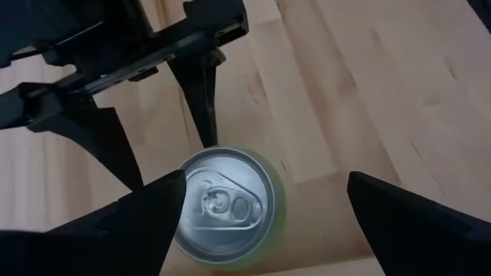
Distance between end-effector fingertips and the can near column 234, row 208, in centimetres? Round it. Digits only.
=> 2
